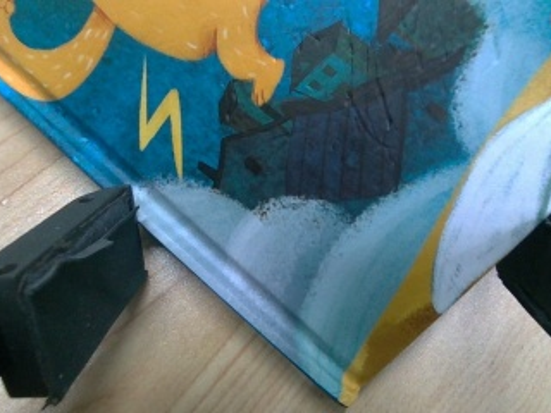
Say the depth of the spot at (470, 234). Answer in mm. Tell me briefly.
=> Relative to the camera, the spot at (470, 234) sits at a depth of 71 mm.
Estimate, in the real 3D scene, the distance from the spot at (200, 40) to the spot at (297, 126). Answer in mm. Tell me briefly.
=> Taking depth into account, the spot at (200, 40) and the spot at (297, 126) are 28 mm apart.
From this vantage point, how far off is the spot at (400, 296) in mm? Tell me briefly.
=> Seen from the camera, the spot at (400, 296) lies at a depth of 77 mm.
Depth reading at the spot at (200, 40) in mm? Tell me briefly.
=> The z-distance from the camera to the spot at (200, 40) is 79 mm.
